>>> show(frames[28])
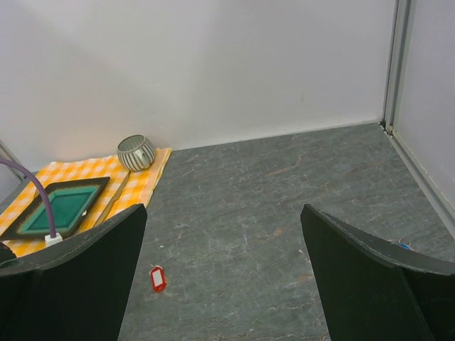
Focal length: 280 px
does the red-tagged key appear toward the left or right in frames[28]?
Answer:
Left
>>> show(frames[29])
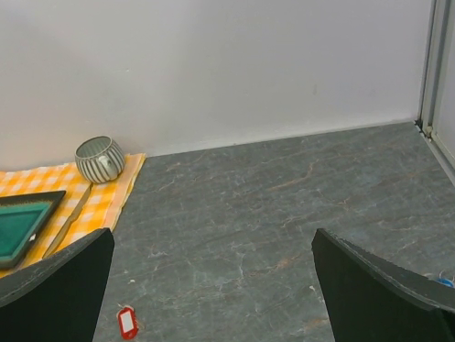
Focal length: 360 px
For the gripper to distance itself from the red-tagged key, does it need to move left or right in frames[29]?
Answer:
Right
